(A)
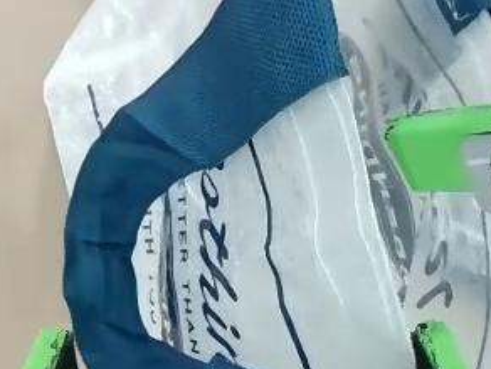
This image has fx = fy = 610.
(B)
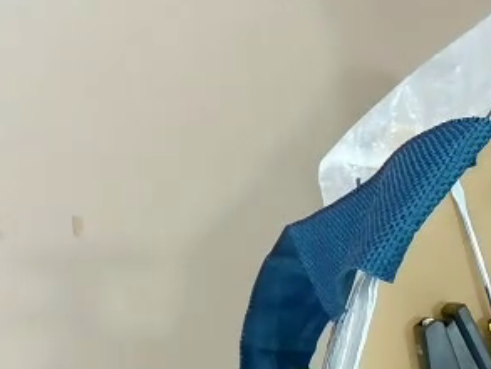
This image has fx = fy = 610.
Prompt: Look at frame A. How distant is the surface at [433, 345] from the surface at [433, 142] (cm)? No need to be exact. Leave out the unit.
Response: 5

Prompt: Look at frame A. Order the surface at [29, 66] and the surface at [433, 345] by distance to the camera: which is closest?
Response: surface at [433, 345]

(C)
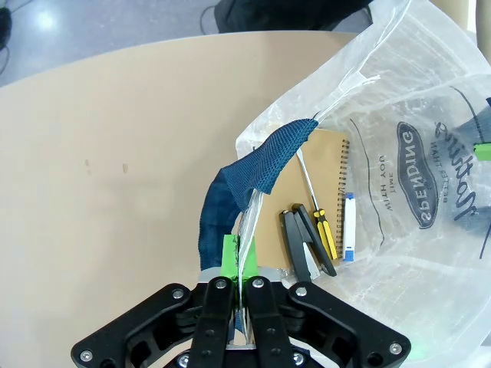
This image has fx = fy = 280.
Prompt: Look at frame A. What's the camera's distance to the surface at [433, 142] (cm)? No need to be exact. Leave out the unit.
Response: 14

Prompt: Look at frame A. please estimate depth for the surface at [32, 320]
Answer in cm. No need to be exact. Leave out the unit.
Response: 37

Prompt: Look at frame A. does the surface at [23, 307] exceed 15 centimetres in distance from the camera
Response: yes

